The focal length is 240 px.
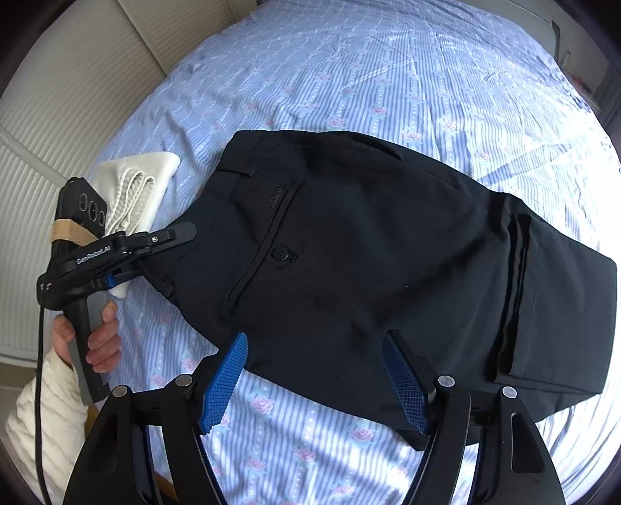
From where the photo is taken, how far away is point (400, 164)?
0.23m

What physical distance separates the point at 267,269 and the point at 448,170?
23.1 cm

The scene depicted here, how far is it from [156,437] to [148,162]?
1.428 ft

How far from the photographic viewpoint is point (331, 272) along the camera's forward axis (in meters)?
0.22

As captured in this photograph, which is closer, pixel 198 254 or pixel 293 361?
pixel 293 361

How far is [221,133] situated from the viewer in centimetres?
31.5

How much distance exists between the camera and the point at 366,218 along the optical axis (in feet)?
0.73

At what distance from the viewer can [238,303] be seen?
0.22 m

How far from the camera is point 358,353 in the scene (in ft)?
0.62

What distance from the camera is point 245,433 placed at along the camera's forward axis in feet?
0.71

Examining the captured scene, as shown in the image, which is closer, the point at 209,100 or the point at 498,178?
the point at 498,178

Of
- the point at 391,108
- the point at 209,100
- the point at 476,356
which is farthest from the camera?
the point at 209,100

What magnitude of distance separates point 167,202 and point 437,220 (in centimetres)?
35.4

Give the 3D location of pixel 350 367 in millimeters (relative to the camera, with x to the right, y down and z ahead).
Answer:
(32, 85, 187)

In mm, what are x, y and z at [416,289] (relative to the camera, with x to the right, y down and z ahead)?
(93, 20, 198)

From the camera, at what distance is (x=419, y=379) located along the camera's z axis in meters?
0.07

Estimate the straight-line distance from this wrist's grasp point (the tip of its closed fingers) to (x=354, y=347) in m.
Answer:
0.08

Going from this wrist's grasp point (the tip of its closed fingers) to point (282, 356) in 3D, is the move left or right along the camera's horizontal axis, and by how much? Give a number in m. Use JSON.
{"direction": "left", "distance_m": 0.027}

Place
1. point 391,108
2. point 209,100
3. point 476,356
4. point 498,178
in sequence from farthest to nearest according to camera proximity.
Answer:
1. point 209,100
2. point 391,108
3. point 498,178
4. point 476,356

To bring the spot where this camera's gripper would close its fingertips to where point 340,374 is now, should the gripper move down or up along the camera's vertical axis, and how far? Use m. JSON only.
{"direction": "down", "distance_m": 0.054}

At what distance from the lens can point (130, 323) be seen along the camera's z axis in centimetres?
26.3

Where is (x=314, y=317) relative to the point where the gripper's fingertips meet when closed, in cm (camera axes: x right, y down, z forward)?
(0.0, 0.7, 7.8)

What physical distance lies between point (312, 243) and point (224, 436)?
0.25 meters

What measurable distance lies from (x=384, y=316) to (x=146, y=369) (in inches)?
12.06

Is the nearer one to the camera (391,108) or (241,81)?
(391,108)

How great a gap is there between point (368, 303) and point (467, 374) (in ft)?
0.39

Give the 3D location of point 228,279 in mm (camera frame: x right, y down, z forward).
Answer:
(-83, 11, 223)
